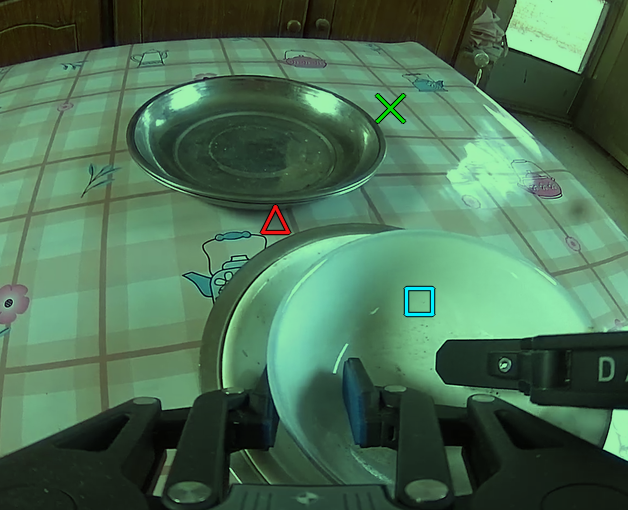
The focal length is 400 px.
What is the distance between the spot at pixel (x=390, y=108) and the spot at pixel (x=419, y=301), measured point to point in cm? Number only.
34.4
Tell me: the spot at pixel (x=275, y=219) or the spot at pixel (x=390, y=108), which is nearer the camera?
spot at pixel (x=275, y=219)
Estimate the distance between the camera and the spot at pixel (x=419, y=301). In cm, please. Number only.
17.7
